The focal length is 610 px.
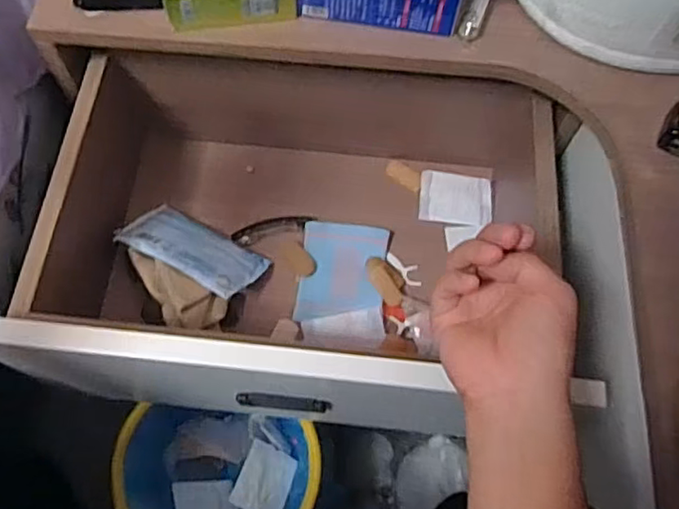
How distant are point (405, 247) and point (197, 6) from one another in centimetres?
32.7

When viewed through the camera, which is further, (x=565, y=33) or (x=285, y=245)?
(x=285, y=245)

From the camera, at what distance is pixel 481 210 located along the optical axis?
0.696 m

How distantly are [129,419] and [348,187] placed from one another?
1.159 feet

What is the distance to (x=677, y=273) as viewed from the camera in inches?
16.85

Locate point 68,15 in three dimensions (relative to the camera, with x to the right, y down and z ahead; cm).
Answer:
(-23.4, -20.6, 51.8)

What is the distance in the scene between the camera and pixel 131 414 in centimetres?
64.4

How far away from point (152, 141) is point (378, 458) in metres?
0.497

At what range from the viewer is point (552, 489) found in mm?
317

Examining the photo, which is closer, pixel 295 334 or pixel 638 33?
pixel 638 33

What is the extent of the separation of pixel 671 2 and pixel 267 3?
0.310 meters

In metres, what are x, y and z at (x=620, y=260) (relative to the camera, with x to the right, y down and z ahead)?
(0.214, 0.005, 0.473)

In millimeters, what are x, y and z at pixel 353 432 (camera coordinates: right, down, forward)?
(19, 239, 817)

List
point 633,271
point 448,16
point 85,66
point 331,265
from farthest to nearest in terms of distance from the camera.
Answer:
point 331,265 → point 85,66 → point 448,16 → point 633,271

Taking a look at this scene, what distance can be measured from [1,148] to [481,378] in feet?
1.481

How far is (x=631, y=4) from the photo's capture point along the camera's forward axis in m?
0.464

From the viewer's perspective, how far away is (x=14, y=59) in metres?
0.548

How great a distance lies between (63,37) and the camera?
52.5 cm

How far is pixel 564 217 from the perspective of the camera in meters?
0.594

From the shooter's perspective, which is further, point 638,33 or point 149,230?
point 149,230

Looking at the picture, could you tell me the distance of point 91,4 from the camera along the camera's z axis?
52.0 centimetres

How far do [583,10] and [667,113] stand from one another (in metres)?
0.106

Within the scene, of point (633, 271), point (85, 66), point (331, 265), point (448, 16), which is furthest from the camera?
point (331, 265)
